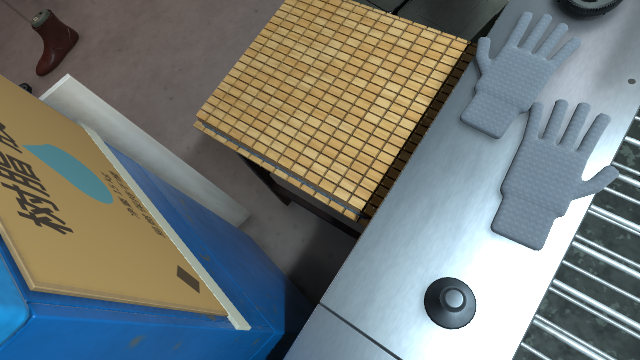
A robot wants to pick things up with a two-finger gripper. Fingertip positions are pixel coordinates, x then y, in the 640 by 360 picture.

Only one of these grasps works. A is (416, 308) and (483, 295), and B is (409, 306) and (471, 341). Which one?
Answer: A

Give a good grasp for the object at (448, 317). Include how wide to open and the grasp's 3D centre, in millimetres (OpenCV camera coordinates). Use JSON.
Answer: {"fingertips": [[423, 278], [477, 330]], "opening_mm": 89, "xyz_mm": [170, 163, 529]}

